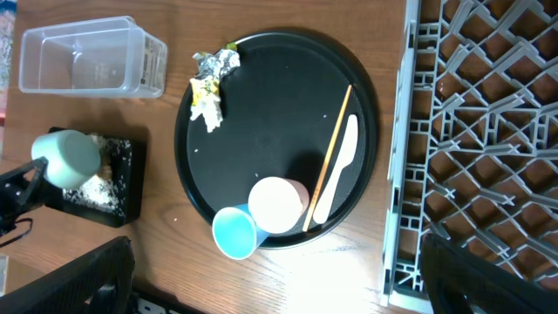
whats the distance to the round black tray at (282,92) from the gripper fingers
Answer in cm. Just the number.
40.8
